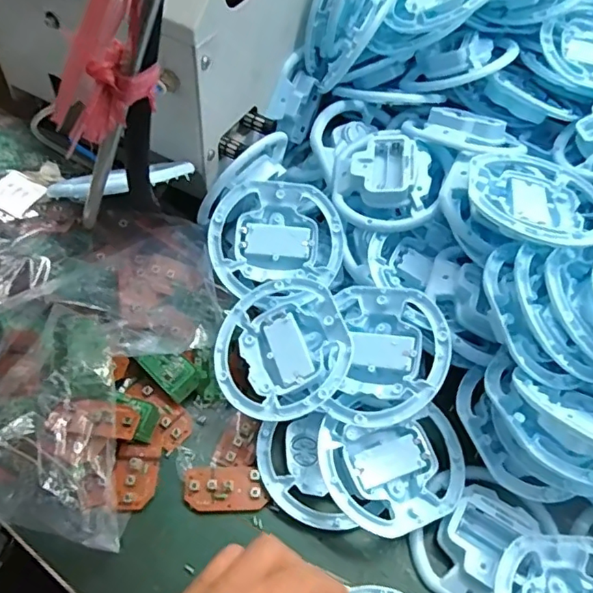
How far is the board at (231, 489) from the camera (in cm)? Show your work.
Opposite edges: (183, 500), (267, 497)
Real size ≈ 5.9 cm
Apparent size = √((267 - 183)² + (500 - 497)²) = 84 px
Focal length ≈ 540 px
Distance = focal length · real size / apparent size = 540 · 5.9 / 84 = 37.9 cm
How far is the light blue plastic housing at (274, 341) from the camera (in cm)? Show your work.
Opposite edges: (285, 278), (285, 421)
Real size ≈ 10.5 cm
Apparent size = 421 - 278 = 143 px
Distance = focal length · real size / apparent size = 540 · 10.5 / 143 = 39.7 cm
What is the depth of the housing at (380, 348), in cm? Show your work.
Opposite edges: (385, 287), (385, 427)
Real size ≈ 10.0 cm
Apparent size = 427 - 287 = 140 px
Distance = focal length · real size / apparent size = 540 · 10.0 / 140 = 38.6 cm
